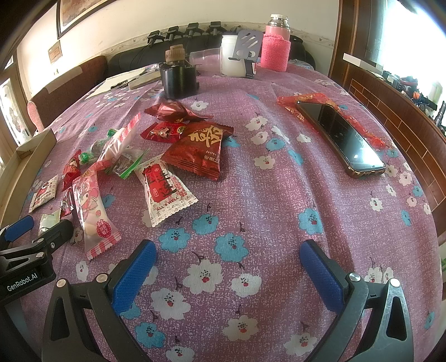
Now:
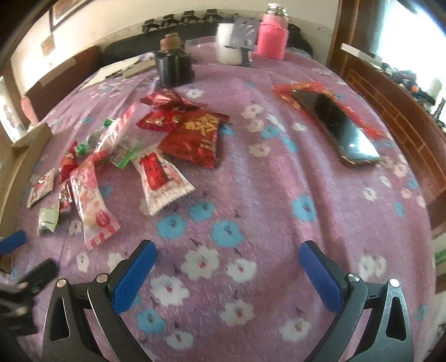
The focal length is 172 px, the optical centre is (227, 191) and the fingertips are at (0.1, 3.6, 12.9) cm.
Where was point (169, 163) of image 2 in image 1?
[173, 174]
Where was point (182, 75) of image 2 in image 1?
[187, 87]
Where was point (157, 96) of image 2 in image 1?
[162, 106]
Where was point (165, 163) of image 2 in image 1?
[169, 174]
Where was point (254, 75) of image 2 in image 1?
[257, 86]
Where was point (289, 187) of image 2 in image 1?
[295, 199]
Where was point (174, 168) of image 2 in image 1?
[178, 179]
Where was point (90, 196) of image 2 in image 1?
[92, 205]
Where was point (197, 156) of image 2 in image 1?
[201, 167]
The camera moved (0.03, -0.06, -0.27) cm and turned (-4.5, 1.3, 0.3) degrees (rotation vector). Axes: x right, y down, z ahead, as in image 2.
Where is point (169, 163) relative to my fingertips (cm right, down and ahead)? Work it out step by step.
Same point in image 1: (173, 174)
Lens distortion: small
Without the rotation = (173, 174) rotated by (4.5, -1.3, -0.3) degrees = (168, 160)
Parallax in y = 160 - 163 = -3 px, too small to triangulate
Estimated depth ≈ 13.8 cm
Right of the camera ≈ -4.8 cm
Down from the camera ≈ -2.4 cm
From the fingertips = (right, down, depth) - fingertips = (-4.8, -2.4, 13.8) - (0.1, 3.6, 12.9) = (-4.9, -6.0, 0.9) cm
Between the fingers? no
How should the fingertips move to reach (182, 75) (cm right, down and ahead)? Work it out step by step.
Same point in image 1: (187, 87)
Lens distortion: too large to triangulate
Estimated depth ≈ 22.5 cm
Right of the camera ≈ -7.1 cm
Down from the camera ≈ -18.7 cm
From the fingertips = (right, down, depth) - fingertips = (-7.1, -18.7, 22.5) - (0.1, 3.6, 12.9) = (-7.2, -22.3, 9.6) cm
Between the fingers? no
